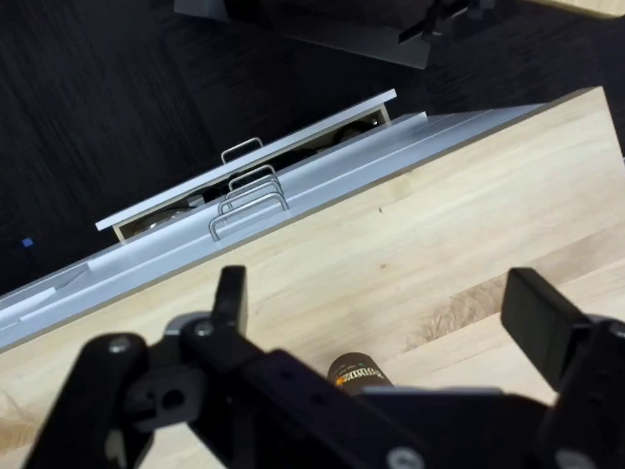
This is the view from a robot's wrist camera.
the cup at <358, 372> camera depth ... 19.0 inches
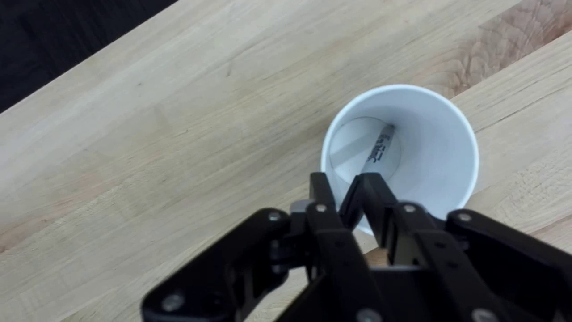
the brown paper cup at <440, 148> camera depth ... 8.5 inches
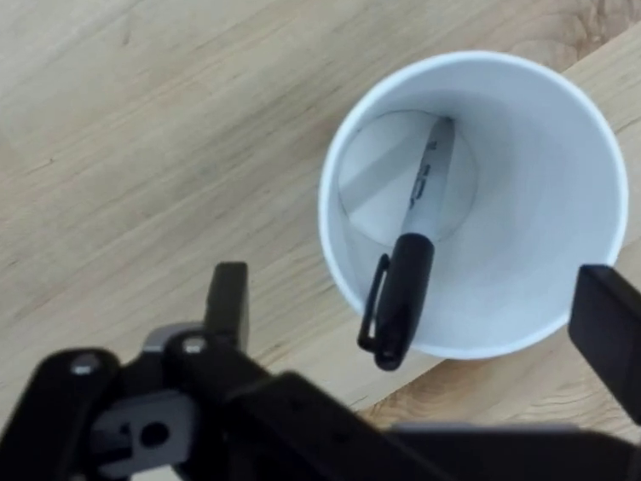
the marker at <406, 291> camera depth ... 7.2 inches
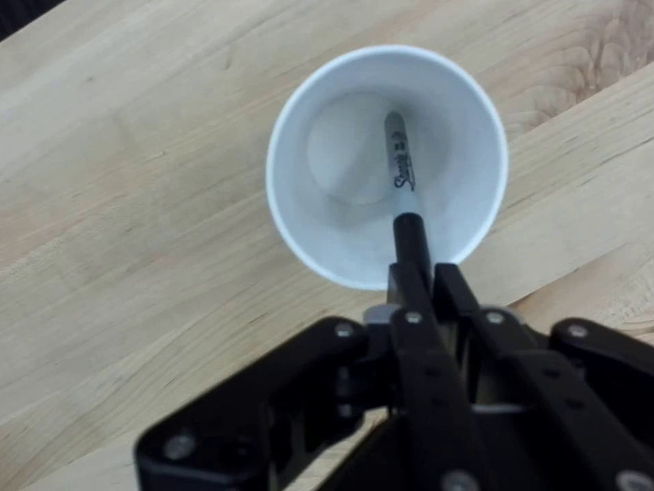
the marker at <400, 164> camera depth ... 8.4 inches
